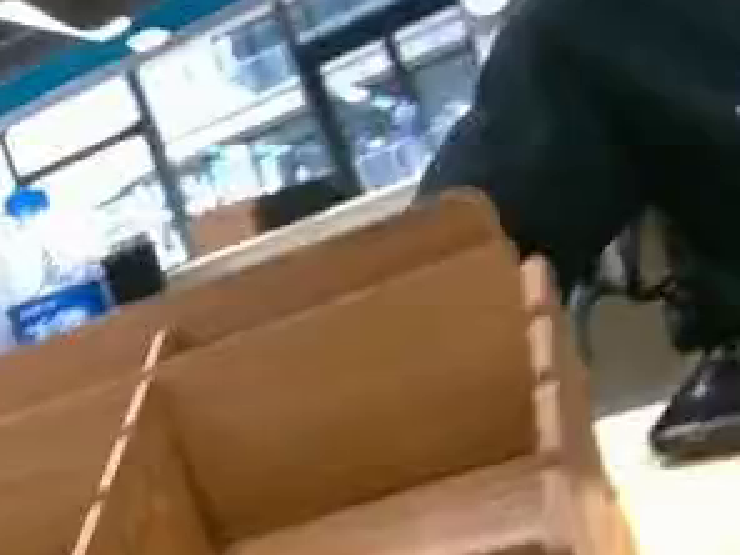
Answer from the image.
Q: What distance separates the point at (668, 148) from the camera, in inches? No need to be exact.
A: Around 31 inches
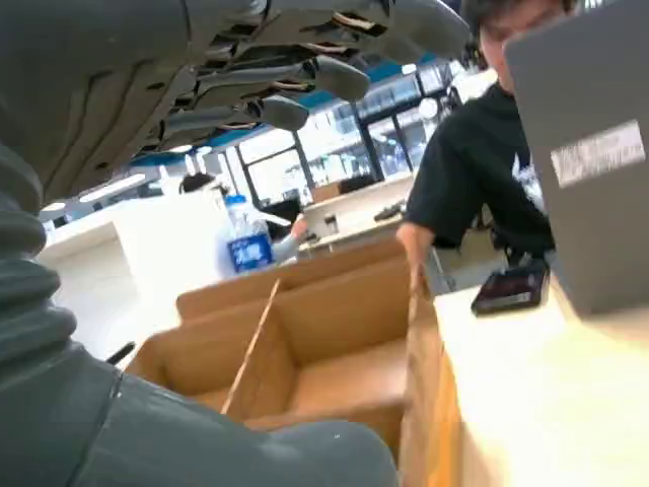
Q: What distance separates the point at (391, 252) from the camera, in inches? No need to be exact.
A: Around 11 inches
